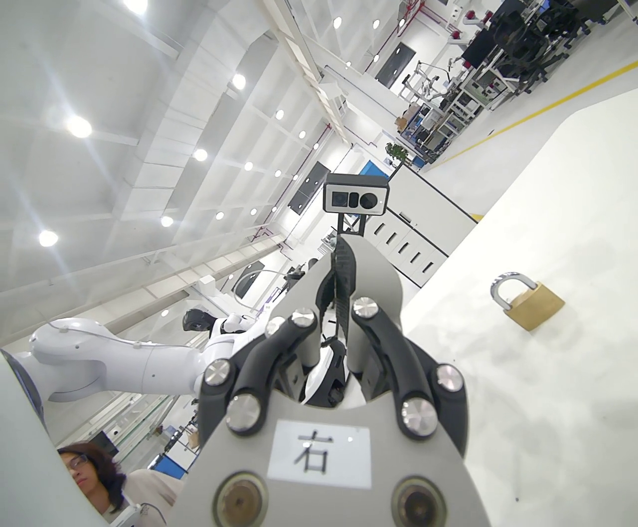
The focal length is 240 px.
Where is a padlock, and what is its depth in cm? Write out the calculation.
Location: (535, 306)
Endpoints: (497, 277), (548, 318)
Apparent size = sqrt((548 - 497)^2 + (318 - 277)^2) = 65 px
Real size ≈ 6.4 cm
Distance from the camera = focal length * real size / apparent size = 240 * 6.4 / 65 = 23.6 cm
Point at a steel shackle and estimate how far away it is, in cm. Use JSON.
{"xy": [512, 275], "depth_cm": 22.1}
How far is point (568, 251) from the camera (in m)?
0.244
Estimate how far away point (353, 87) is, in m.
4.851
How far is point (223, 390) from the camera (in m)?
0.066
